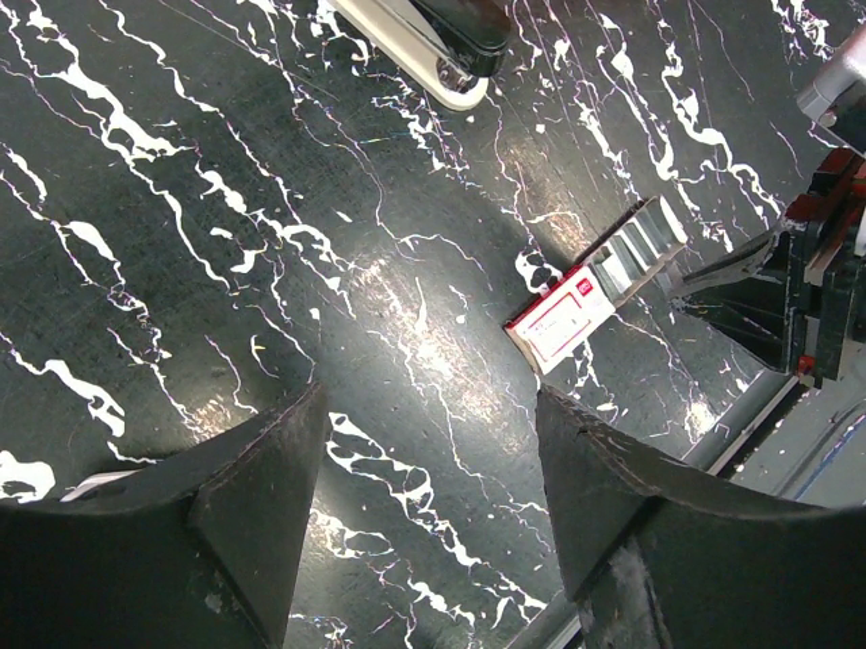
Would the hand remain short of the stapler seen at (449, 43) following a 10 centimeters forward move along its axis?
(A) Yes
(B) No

A

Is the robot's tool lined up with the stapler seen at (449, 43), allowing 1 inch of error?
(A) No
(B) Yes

B

